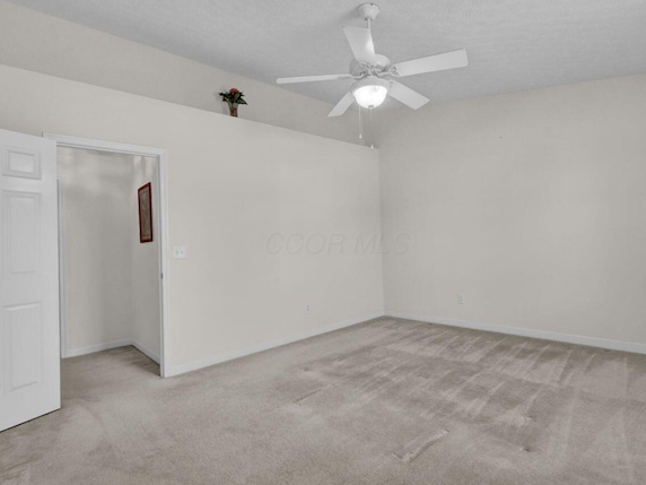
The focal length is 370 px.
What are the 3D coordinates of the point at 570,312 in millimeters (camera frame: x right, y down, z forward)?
(2780, 785, 4095)

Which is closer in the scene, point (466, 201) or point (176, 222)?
point (176, 222)

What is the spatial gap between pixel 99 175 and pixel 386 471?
174 inches

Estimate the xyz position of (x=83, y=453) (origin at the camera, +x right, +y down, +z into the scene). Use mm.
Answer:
(-1390, 1226, 2225)

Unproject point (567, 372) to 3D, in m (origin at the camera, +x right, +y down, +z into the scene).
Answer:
(2.16, 1.15, 3.23)

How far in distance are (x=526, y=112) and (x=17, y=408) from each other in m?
5.46

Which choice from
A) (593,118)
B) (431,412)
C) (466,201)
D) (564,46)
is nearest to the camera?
(431,412)

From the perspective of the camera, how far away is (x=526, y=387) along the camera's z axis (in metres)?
2.94

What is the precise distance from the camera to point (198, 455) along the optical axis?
7.13 ft

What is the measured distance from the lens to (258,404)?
9.21 ft

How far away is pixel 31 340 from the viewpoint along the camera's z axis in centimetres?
264

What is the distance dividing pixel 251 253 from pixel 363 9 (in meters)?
2.51

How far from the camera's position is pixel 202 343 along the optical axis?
12.1 feet

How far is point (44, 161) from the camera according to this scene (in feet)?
8.91

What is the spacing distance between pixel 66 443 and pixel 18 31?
121 inches

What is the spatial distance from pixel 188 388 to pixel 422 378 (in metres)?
1.98

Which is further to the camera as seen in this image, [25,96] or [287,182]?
[287,182]

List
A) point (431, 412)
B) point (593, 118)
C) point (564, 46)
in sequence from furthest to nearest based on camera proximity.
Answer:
point (593, 118) → point (564, 46) → point (431, 412)

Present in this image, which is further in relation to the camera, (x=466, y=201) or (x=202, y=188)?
(x=466, y=201)

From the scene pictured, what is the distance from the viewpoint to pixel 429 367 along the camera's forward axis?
3429 mm

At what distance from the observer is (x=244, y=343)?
4016 mm

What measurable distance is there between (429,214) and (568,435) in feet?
10.9

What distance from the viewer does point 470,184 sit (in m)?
4.80
